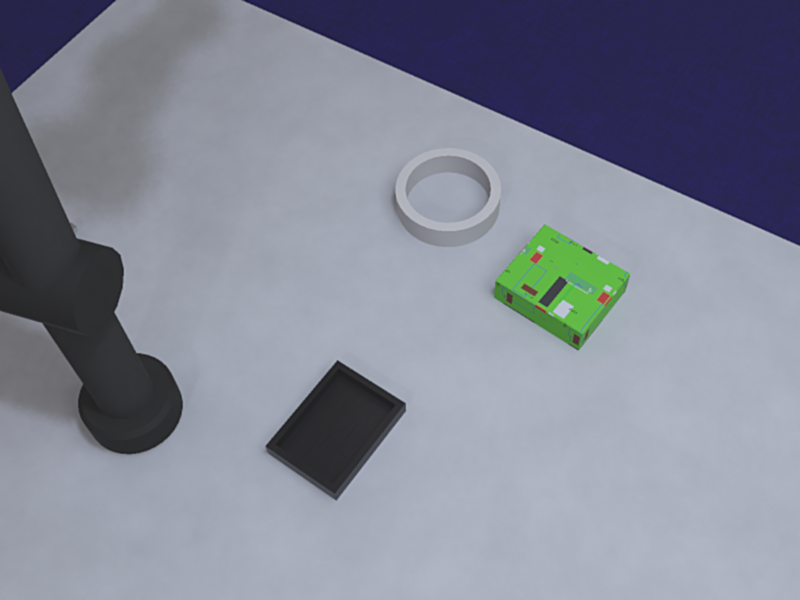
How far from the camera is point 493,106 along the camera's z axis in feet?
5.984

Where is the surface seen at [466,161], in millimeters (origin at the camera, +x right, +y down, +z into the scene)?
(61, -126, 891)

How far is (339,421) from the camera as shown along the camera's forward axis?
2.550 ft

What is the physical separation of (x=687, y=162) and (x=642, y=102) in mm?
158

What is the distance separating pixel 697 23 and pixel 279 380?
1.445 metres

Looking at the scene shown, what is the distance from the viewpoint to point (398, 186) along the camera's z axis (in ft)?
2.869

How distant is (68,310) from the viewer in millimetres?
595

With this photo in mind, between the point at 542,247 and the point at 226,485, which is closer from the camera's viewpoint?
the point at 226,485

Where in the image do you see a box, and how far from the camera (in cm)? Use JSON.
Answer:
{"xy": [561, 286], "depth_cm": 80.7}

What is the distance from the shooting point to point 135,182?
0.919m

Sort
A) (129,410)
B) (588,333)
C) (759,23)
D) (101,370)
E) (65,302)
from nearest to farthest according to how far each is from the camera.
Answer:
(65,302) → (101,370) → (129,410) → (588,333) → (759,23)

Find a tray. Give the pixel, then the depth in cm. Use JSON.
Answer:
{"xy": [336, 429], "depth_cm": 77.4}

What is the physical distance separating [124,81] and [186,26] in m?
0.094

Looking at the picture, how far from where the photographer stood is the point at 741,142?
1.757 meters

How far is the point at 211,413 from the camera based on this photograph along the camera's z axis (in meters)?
0.788

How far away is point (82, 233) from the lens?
88.9 cm

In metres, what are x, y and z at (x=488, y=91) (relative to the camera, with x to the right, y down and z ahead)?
(0.167, -0.393, 1.844)

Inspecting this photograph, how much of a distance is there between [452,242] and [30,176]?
16.19 inches
